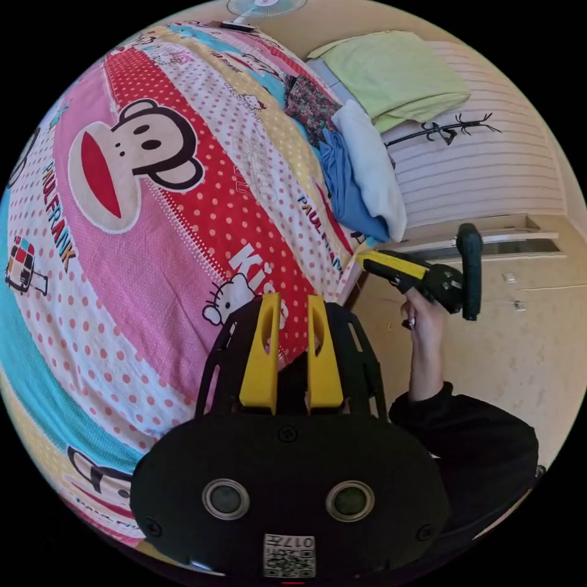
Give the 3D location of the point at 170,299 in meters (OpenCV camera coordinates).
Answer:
(-0.134, 0.000, 0.157)

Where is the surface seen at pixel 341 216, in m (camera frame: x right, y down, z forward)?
(0.110, -0.202, 0.383)

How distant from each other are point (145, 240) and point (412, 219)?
2605mm

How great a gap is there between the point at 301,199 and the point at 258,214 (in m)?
0.122

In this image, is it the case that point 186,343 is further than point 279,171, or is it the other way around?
point 279,171

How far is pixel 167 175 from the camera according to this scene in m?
0.152

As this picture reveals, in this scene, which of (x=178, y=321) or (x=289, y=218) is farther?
(x=289, y=218)

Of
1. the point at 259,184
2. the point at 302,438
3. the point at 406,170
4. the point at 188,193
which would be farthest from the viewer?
the point at 406,170

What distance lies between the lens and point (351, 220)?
39.2cm

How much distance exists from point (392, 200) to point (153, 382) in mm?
596

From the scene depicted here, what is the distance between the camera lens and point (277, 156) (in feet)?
0.918

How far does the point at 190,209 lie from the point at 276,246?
138 mm

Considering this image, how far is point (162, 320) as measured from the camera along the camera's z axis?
0.486ft

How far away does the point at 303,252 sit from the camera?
0.314 metres

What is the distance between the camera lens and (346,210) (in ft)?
1.226

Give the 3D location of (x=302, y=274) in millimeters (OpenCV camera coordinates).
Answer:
(12, -46, 307)

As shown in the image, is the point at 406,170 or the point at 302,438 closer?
the point at 302,438

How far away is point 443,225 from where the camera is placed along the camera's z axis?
1.568m

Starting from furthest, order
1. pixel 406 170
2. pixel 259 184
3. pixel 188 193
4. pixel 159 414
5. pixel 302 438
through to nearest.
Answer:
1. pixel 406 170
2. pixel 259 184
3. pixel 188 193
4. pixel 159 414
5. pixel 302 438

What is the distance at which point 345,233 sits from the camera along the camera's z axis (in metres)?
0.421

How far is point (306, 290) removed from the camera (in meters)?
0.308

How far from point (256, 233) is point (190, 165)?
14.6 centimetres

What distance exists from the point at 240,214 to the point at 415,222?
2.502 m
